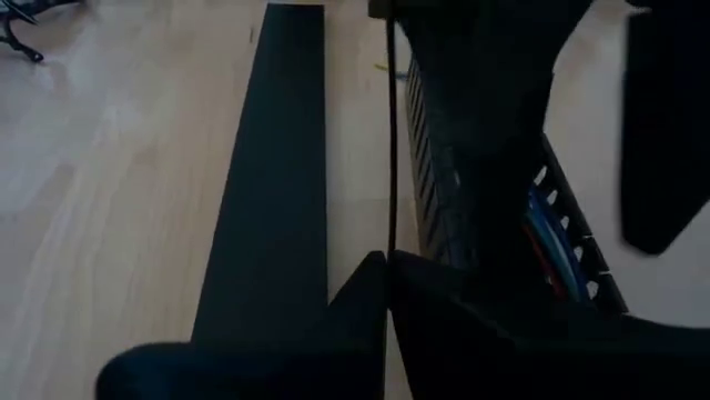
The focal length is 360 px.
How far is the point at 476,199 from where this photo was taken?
0.10m

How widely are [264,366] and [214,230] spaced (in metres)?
0.14

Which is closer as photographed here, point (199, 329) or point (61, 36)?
point (199, 329)

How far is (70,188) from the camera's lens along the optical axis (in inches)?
6.85

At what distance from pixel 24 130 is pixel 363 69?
206mm

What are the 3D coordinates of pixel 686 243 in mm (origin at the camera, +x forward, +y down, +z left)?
(182, 21, -168)

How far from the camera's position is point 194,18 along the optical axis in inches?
11.38

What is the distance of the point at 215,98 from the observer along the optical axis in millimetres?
225

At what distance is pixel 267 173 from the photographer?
0.590 feet

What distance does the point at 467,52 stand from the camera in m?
0.09

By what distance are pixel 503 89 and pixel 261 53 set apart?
0.678 ft

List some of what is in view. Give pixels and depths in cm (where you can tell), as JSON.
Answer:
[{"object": "flat black strip", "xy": [279, 167], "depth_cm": 18.4}, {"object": "thin black strand", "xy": [393, 146]}]

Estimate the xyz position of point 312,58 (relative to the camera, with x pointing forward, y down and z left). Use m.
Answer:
(0.249, -0.101, 0.032)

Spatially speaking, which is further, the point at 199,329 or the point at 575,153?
the point at 575,153

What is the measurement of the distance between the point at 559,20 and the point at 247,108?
0.18 meters

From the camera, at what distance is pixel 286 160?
0.19 metres

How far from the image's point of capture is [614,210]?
0.19 m

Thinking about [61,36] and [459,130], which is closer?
[459,130]
